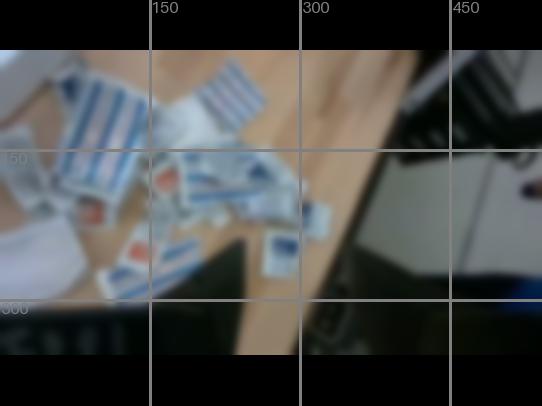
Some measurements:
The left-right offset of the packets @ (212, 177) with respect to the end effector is 2.6 in left.
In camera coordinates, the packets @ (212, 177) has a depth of 10.0 in.
